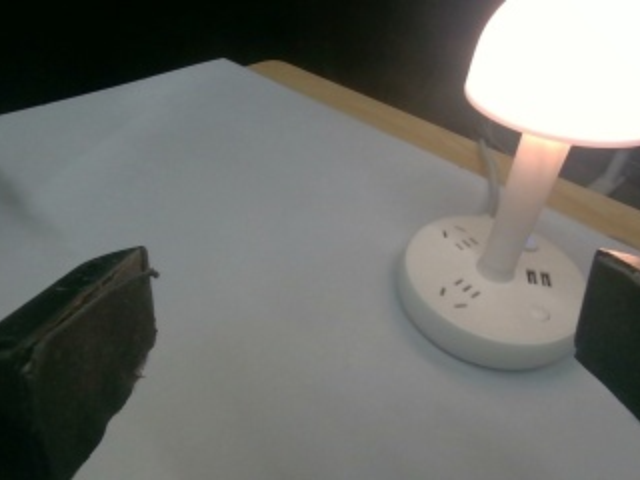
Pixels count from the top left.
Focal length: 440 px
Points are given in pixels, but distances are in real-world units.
Euclidean the point at [639, 299]–the point at [221, 433]: 203 millimeters
Euclidean the point at [353, 435]–the point at [401, 389]: 39 millimeters
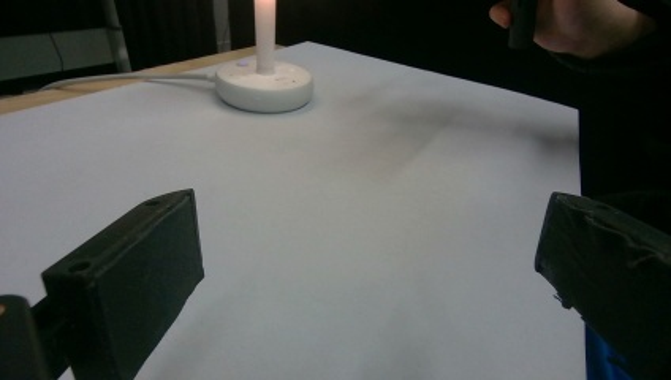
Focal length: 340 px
Euclidean the point at [32, 284]–the point at [291, 342]: 144 millimeters
Euclidean the point at [149, 182]–the point at [216, 357]: 162 millimeters
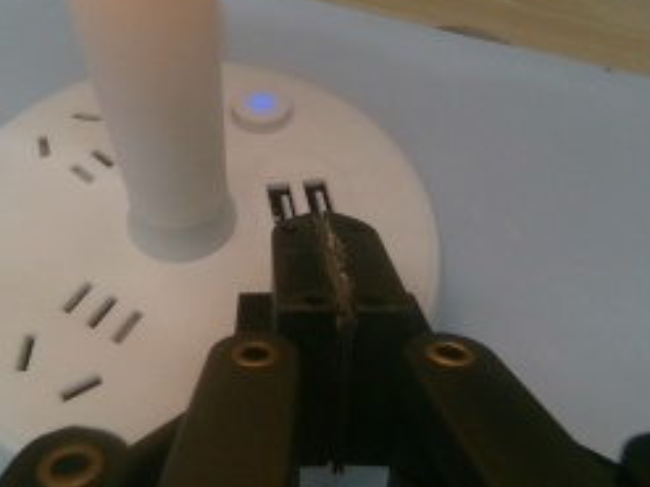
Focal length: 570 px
Euclidean the point at [635, 301]–the point at [427, 30]: 127 millimeters
Euclidean the point at [253, 140]–the point at [585, 188]: 108 millimeters
